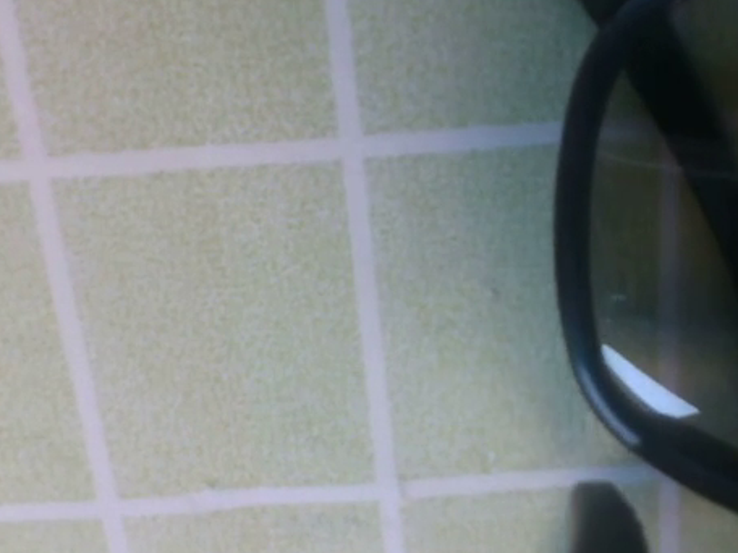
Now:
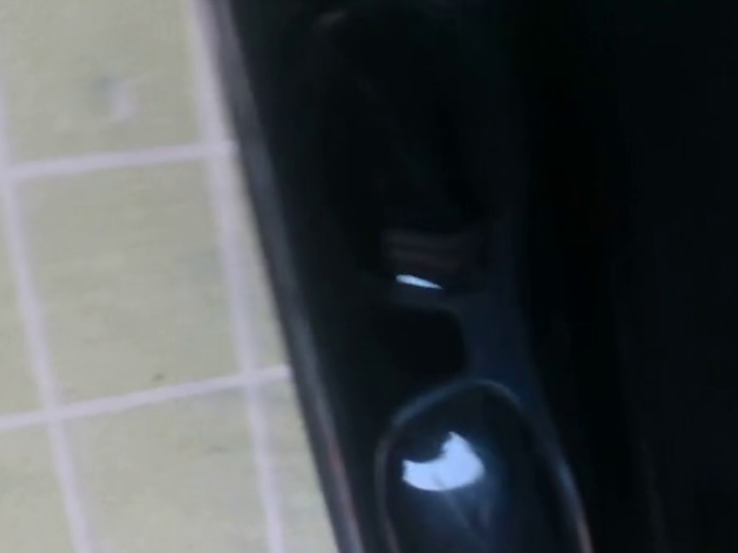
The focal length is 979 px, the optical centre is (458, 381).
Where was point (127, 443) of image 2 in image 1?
out of view
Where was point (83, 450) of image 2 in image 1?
out of view
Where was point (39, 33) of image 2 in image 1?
out of view
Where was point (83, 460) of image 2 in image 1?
out of view
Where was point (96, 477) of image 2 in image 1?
out of view
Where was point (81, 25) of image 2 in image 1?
out of view
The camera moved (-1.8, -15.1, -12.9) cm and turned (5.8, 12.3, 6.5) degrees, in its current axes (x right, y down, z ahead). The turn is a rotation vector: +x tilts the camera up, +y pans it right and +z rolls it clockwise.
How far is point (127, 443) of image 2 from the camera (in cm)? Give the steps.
In image 1: out of view, so can't triangulate
Depth by eye ≈ 20.3 cm
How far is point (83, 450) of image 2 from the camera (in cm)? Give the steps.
In image 1: out of view, so can't triangulate
Depth by eye ≈ 20.2 cm
